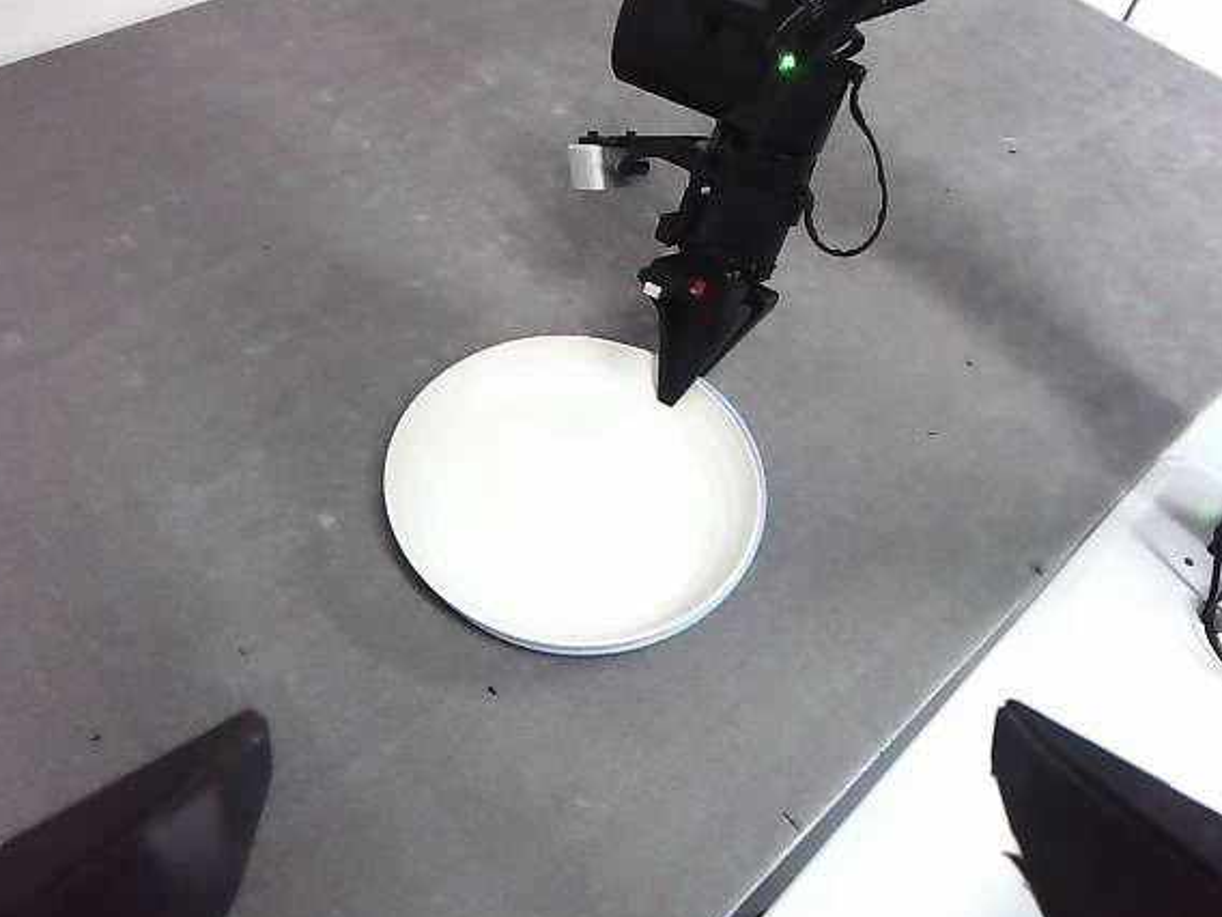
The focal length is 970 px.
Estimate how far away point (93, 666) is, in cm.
47.4
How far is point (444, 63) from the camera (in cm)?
79.6
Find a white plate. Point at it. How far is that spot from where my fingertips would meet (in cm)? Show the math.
Where the fingertips would meet: at (643, 733), depth ~ 12.3 cm
White plate: at (584, 517), depth ~ 55.3 cm
Ahead = object depth - fingertip depth = 55.3 - 12.3 = 43.0 cm
Right of the fingertips ~ -3.0 cm
Down from the fingertips ~ -1.9 cm
Distance = sqrt(ahead**2 + right**2 + down**2) = sqrt(43.0**2 + (-3.0)**2 + (-1.9)**2) = 43.1 cm
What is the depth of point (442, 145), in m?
0.735
